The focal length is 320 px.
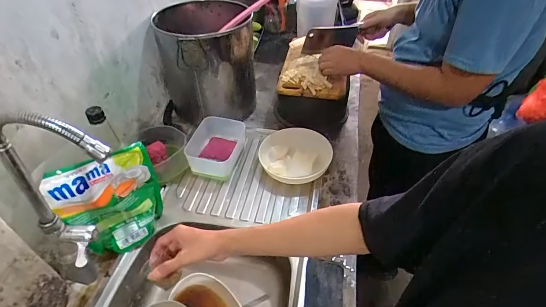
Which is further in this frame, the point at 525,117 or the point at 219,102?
the point at 525,117

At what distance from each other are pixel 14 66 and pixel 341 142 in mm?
717

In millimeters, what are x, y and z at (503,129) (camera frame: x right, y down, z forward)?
(1099, -117, 1539)

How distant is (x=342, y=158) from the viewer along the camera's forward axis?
0.844 m

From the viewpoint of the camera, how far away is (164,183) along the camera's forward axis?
79.7 centimetres

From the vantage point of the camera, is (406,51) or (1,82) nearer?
(1,82)

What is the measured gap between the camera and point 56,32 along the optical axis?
0.584 meters

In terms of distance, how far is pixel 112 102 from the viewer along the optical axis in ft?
2.470

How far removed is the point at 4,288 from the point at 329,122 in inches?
35.06

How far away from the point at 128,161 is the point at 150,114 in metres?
0.358

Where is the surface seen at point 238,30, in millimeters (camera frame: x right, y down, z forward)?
(-87, -313, 819)

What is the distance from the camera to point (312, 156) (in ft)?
2.802

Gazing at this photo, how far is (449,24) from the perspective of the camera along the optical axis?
665 millimetres

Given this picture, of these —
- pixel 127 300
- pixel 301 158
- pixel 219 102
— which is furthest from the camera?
pixel 219 102

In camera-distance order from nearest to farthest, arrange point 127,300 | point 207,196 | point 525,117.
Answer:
1. point 127,300
2. point 207,196
3. point 525,117

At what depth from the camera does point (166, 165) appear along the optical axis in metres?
0.811

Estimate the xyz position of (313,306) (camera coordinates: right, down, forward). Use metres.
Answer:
(0.073, 0.274, 0.576)

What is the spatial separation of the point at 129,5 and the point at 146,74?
183 mm

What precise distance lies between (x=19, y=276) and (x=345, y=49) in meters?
0.803

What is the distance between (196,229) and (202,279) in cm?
20.4

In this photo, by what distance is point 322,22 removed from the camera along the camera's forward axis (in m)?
1.274

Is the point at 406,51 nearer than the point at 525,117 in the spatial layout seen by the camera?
Yes

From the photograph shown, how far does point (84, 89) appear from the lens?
2.206 ft
